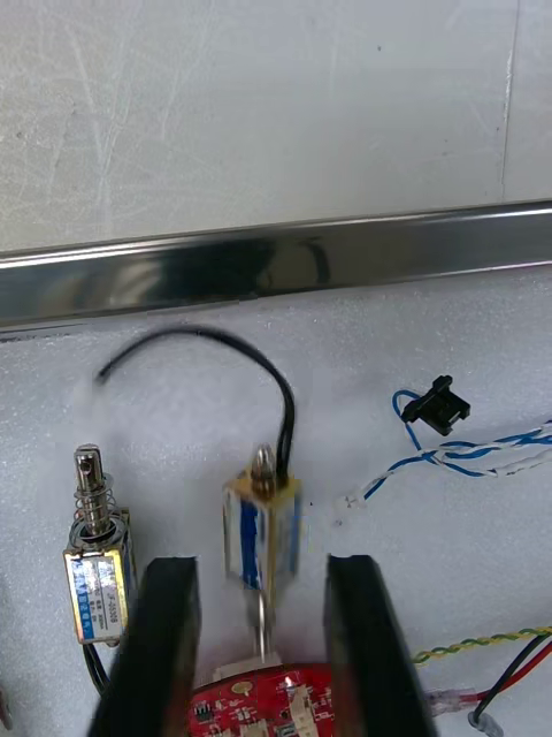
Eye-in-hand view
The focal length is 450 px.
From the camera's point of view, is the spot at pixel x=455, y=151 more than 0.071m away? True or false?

True

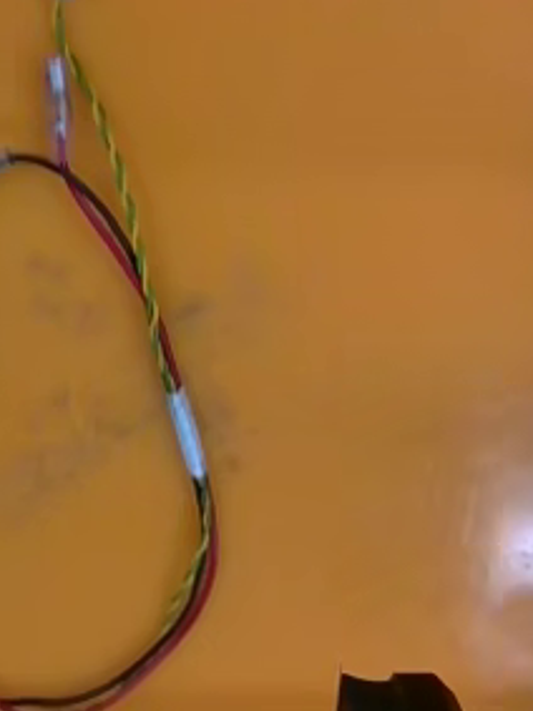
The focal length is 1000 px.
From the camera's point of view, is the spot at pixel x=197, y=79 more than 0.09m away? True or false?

True

